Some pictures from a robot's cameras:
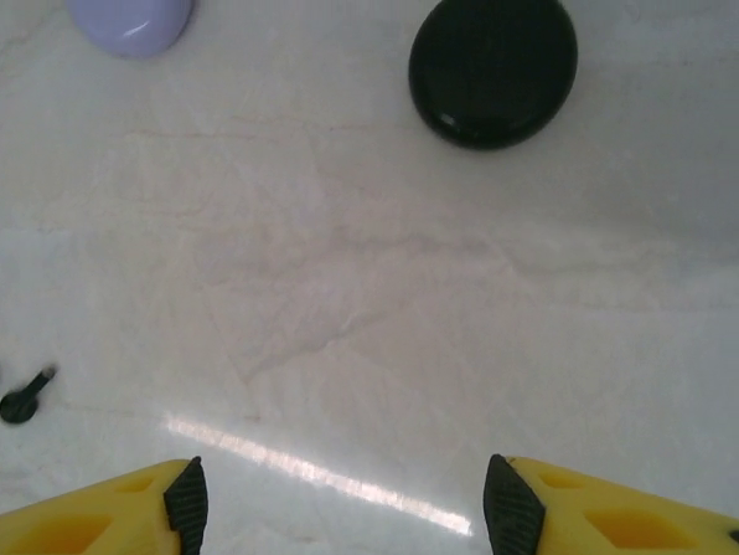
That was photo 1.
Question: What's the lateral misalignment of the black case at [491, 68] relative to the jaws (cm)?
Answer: right: 4.4 cm

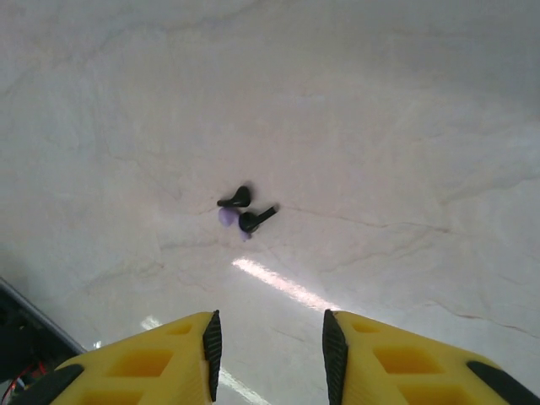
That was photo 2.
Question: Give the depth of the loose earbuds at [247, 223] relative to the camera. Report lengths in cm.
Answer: around 25.3 cm

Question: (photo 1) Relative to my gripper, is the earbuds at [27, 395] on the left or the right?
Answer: left

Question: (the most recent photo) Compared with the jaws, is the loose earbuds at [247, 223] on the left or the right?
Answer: left

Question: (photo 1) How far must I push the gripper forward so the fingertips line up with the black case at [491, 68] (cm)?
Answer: around 9.1 cm

